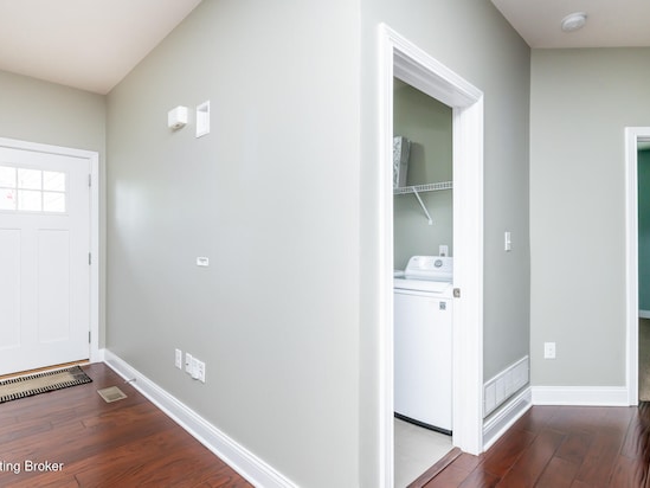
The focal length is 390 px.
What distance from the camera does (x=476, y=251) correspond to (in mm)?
2148

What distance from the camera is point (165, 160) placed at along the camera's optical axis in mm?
2722

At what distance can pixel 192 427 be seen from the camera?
2335 mm

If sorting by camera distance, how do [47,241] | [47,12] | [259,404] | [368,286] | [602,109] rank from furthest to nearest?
1. [47,241]
2. [602,109]
3. [47,12]
4. [259,404]
5. [368,286]

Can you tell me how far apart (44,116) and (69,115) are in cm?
19

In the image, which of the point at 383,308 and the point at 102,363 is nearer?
the point at 383,308

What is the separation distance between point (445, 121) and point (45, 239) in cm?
354

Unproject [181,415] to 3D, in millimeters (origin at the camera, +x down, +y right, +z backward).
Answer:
(1091, -915, -2441)

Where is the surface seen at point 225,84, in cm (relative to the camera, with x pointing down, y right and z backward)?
(-88, -55, -212)

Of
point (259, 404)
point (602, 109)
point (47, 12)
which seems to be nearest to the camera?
point (259, 404)

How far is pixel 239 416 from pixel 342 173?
138cm

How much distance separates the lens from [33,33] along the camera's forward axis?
2.59 m

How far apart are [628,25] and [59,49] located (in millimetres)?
3892

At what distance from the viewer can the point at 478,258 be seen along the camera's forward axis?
2148 mm

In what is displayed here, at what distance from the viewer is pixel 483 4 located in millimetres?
2212

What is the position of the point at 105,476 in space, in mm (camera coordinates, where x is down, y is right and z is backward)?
(1150, -1084, -1883)

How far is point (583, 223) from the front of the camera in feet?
9.23

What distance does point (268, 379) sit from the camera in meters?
1.84

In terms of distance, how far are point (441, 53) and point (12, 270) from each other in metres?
3.63

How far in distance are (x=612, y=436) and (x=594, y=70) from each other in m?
2.44

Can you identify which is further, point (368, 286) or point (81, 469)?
point (81, 469)

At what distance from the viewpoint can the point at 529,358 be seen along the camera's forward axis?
2794 millimetres

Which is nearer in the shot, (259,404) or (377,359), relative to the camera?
(377,359)
